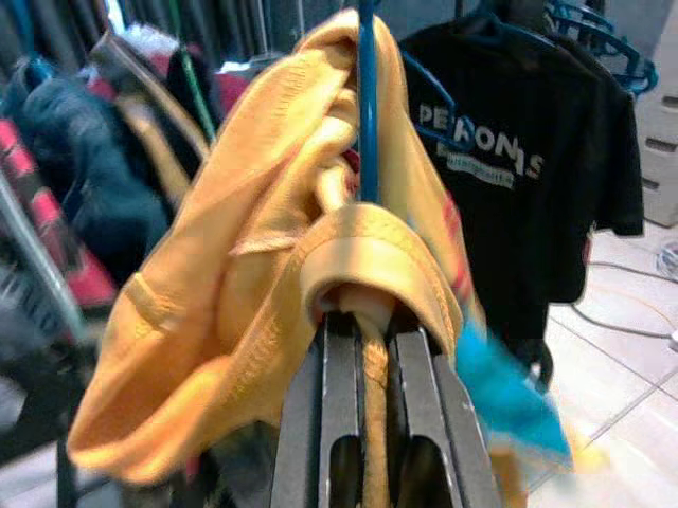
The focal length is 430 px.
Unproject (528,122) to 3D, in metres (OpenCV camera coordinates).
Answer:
(0.266, -0.188, 0.616)

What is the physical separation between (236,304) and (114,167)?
0.253m

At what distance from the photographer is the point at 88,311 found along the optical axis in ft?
1.064

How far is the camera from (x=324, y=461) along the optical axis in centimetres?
6.5

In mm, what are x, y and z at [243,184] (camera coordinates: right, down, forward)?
(-34, -23, 147)

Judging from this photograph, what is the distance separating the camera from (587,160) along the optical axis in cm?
57.6

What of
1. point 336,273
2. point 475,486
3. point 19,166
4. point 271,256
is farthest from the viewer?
point 19,166

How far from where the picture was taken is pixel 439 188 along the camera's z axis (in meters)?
0.200

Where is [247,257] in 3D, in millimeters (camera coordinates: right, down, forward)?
(-32, 2, 144)

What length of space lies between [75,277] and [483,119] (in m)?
0.579

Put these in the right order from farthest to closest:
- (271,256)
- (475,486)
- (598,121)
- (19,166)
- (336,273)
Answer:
(598,121), (19,166), (271,256), (336,273), (475,486)

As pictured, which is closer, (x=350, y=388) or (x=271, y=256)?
(x=350, y=388)

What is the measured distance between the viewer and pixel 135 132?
0.355 metres

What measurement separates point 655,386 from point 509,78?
36.02 inches

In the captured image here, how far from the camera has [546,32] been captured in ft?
1.860

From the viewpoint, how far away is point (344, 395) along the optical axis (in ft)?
0.237

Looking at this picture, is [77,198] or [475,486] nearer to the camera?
[475,486]

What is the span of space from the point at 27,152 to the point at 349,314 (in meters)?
0.372

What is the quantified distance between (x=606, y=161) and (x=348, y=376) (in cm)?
62.1

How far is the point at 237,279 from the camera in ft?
0.483

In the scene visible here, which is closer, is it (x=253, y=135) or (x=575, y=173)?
(x=253, y=135)

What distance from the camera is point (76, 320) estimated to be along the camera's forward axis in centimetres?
32.0

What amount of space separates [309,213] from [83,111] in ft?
0.987
